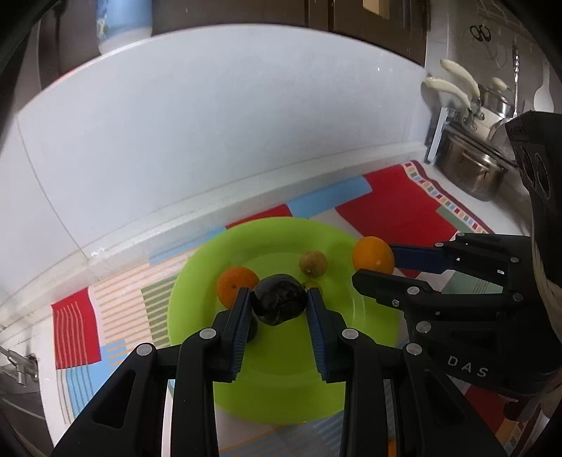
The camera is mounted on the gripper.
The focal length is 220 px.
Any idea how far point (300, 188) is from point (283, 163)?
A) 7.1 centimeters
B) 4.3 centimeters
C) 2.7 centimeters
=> B) 4.3 centimeters
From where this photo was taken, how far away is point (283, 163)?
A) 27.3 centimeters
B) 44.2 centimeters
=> A) 27.3 centimeters
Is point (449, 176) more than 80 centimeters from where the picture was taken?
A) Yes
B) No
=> B) No
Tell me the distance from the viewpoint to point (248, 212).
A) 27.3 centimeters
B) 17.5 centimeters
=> A) 27.3 centimeters
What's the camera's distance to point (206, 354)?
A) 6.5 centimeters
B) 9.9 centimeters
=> A) 6.5 centimeters
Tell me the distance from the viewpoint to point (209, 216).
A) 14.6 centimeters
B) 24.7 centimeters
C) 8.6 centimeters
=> B) 24.7 centimeters
